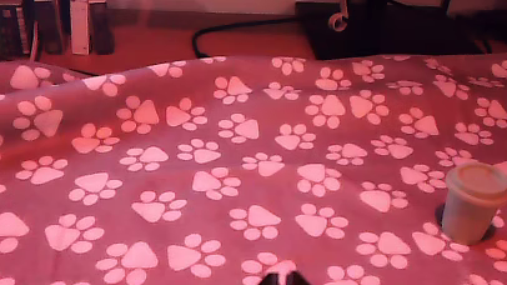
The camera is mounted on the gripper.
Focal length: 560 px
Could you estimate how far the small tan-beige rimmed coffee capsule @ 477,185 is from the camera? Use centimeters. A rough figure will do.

30 cm

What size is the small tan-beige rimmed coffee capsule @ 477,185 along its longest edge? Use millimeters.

45 mm

